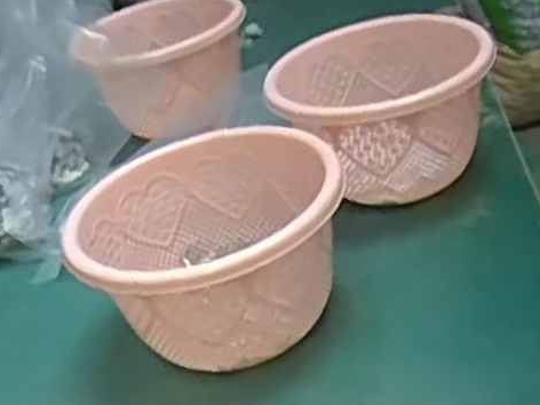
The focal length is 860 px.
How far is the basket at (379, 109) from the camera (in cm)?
60.1
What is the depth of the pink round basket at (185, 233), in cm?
47.7
